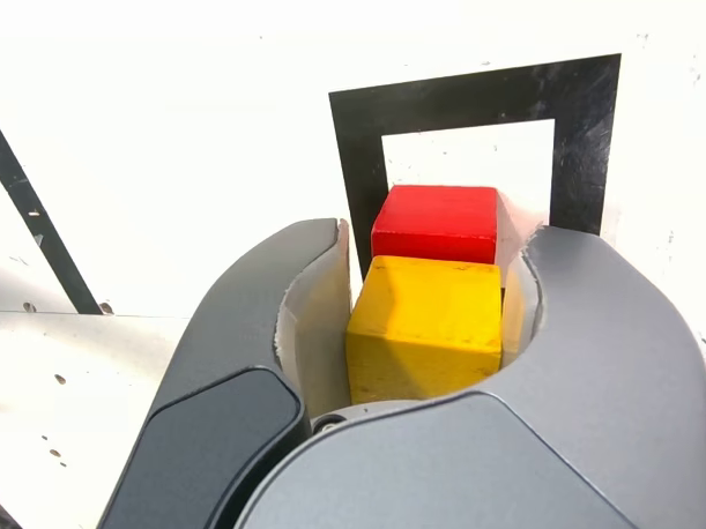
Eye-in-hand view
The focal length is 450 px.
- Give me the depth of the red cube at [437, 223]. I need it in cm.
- About 14.6 centimetres.
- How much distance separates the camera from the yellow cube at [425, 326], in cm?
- Its depth is about 11.5 centimetres.
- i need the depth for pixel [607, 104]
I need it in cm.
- It's roughly 14.9 centimetres from the lens.
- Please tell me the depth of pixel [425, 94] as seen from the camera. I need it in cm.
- 16.2 centimetres, roughly.
